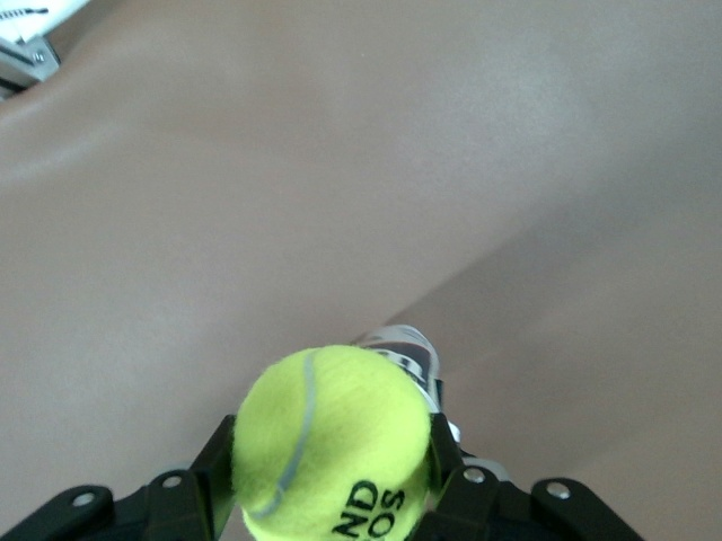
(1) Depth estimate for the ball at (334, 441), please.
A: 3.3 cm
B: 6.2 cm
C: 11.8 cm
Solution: C
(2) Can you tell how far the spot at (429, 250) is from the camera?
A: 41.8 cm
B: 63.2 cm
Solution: A
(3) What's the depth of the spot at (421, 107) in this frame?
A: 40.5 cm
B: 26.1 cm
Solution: A
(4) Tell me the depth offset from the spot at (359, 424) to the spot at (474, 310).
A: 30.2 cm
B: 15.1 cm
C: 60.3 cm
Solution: A
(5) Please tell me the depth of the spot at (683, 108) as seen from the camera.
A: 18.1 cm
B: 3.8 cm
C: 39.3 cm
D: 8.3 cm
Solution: C
